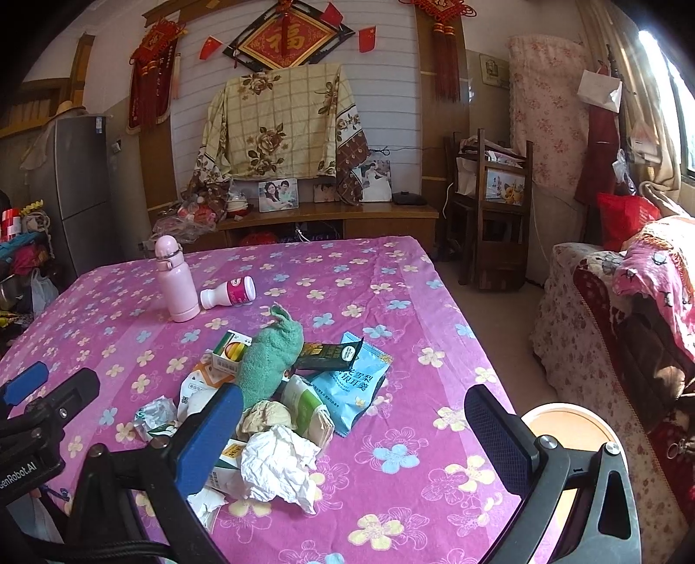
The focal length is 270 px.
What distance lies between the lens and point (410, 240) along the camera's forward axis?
2.519 feet

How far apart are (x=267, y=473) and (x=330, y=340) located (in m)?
0.247

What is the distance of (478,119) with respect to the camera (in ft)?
4.434

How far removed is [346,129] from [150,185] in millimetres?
1543

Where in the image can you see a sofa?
(621, 313)

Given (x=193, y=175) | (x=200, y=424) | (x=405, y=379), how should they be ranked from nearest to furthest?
(x=200, y=424)
(x=405, y=379)
(x=193, y=175)

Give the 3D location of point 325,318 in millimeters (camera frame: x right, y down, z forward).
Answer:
(-46, 22, 453)

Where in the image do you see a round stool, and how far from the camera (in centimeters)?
[564, 429], 33.5 centimeters

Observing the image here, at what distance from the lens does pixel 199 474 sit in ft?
0.206

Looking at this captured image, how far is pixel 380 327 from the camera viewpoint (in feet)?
1.404

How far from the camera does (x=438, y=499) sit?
19.0 cm

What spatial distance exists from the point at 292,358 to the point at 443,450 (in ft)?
0.619

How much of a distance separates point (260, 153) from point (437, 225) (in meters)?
1.267

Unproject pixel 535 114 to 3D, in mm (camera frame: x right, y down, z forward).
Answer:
(1115, -1162, 1005)

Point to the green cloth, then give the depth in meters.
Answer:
(269, 357), 0.257 meters

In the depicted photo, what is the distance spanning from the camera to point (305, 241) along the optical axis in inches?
60.96

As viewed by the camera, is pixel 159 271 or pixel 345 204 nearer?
pixel 159 271

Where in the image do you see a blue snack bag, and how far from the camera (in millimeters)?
(352, 382), 296 millimeters

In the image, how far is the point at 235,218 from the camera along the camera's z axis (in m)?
1.408

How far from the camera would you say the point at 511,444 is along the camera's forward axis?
67 mm

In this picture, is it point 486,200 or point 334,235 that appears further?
point 334,235
